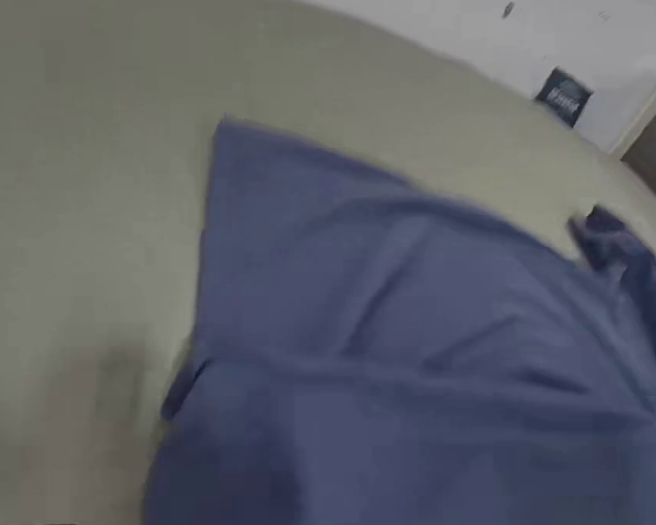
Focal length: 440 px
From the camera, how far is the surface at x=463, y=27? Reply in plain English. The surface at x=463, y=27 is at a depth of 100.1 cm.
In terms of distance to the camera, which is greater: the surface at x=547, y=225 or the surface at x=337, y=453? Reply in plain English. Between the surface at x=547, y=225 and the surface at x=337, y=453, the object deeper in the scene is the surface at x=547, y=225.
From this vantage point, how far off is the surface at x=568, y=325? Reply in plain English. From the lens, the surface at x=568, y=325 is about 35.2 cm away.
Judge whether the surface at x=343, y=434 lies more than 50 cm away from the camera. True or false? false
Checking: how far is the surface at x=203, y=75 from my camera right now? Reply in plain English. The estimated depth of the surface at x=203, y=75 from the camera is 41.3 cm.
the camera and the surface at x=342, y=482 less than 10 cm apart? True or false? false
